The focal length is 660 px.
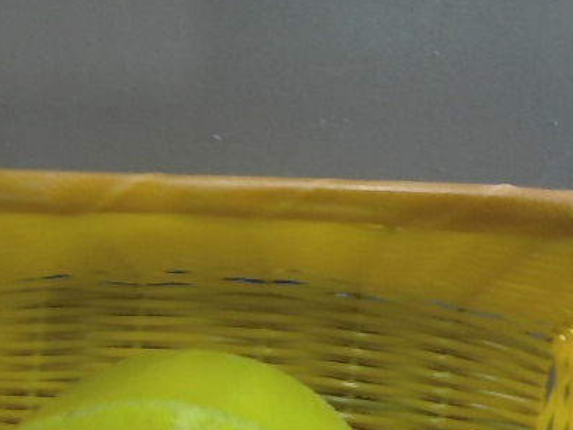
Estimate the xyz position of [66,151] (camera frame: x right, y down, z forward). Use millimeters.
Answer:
(-81, -23, 247)

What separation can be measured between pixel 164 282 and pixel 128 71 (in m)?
0.080

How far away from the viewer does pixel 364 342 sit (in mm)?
220

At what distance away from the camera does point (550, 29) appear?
228 millimetres

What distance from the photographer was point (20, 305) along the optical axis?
23.3 cm

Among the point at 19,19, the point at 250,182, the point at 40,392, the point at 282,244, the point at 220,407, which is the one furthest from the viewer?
the point at 19,19

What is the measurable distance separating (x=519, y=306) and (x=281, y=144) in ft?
0.323

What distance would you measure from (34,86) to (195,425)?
18.3cm

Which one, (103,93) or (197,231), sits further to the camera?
(103,93)

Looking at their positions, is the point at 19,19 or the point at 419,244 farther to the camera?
the point at 19,19

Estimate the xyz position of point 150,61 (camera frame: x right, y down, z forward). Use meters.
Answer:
(-0.050, -0.056, 0.245)

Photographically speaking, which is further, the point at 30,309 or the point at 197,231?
the point at 30,309

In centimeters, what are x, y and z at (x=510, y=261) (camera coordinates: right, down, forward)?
(6.3, 1.3, 18.1)

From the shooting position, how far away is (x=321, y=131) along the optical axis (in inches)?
9.29

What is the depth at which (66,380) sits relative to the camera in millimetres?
230

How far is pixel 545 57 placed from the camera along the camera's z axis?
0.748 feet

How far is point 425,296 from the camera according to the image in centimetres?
21.3

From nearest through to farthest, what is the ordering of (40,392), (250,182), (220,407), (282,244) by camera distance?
(220,407), (250,182), (282,244), (40,392)

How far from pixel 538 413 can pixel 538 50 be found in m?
0.124

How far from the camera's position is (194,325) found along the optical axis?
226 mm

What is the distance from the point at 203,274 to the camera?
221 mm

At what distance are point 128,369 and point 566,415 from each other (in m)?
0.147

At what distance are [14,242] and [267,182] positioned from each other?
85mm
